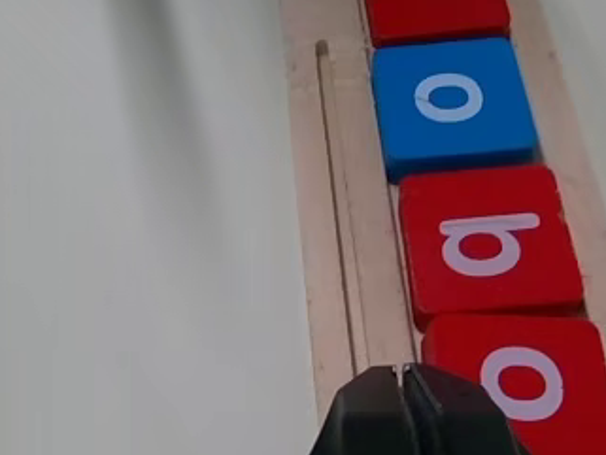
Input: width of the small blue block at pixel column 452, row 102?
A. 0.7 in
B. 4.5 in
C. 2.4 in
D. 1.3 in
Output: D.
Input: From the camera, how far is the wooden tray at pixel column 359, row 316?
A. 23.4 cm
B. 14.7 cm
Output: B.
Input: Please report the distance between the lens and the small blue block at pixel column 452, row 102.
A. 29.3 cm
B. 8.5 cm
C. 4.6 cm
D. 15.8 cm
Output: D.
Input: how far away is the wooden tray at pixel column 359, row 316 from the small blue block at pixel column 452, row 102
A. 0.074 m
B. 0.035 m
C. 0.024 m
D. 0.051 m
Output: D.
